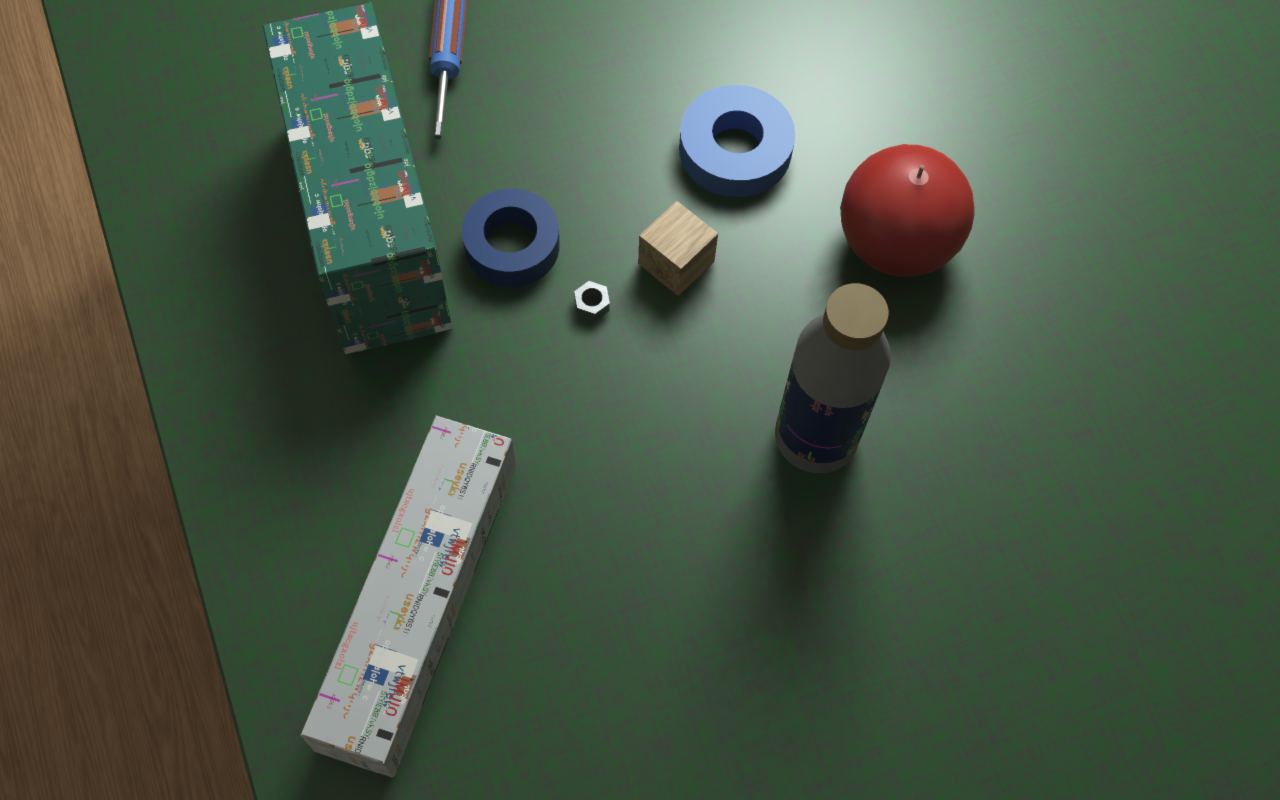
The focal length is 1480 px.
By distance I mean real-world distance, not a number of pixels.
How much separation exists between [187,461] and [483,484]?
17.8 cm

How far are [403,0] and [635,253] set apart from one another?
9.63 inches

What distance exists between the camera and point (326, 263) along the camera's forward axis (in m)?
0.779

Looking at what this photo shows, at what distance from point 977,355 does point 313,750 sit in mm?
436

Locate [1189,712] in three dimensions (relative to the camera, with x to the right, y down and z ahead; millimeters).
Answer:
(292, 166, 784)

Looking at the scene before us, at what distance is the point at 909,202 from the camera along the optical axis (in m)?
0.833

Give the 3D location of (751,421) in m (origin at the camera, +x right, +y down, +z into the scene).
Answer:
(0.064, 0.012, 0.849)

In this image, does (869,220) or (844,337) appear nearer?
(844,337)

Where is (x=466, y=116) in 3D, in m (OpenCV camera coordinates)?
(-0.110, -0.180, 0.934)

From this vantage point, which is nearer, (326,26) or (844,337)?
(844,337)

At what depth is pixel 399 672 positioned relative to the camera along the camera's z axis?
0.742 meters

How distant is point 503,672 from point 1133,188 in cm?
49.1

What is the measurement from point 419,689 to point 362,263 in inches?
8.83

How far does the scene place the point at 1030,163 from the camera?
92.9 cm

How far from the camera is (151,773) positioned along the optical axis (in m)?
1.379

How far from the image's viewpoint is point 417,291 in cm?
81.9

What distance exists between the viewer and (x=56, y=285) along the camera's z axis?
62.77 inches

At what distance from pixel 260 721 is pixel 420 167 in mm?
351

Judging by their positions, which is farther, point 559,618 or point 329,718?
point 559,618

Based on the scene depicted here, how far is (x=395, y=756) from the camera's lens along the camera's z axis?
2.448 feet

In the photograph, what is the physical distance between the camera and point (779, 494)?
0.831m
